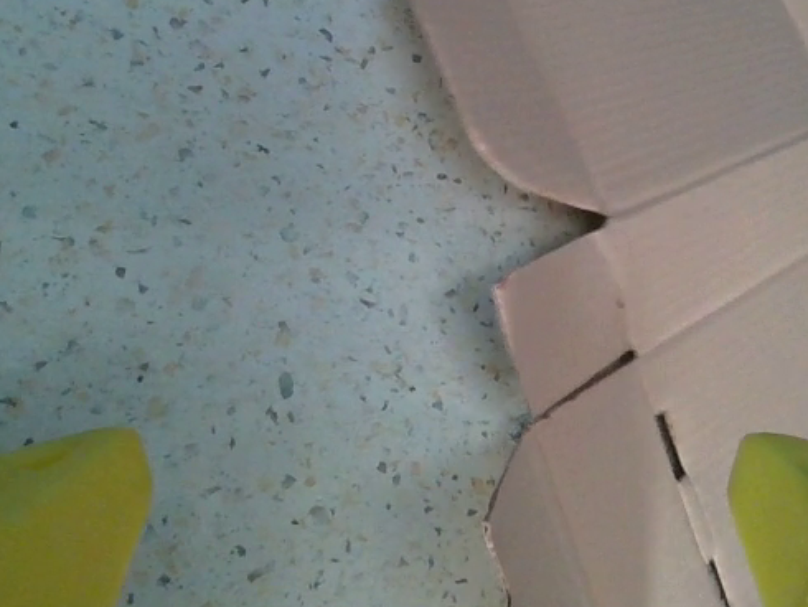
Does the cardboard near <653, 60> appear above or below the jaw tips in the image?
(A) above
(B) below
A
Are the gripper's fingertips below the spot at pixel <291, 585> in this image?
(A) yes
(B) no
B
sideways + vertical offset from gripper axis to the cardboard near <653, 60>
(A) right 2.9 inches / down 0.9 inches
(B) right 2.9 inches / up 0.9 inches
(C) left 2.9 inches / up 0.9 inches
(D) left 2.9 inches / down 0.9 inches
B
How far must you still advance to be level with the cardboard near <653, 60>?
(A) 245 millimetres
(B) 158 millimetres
B
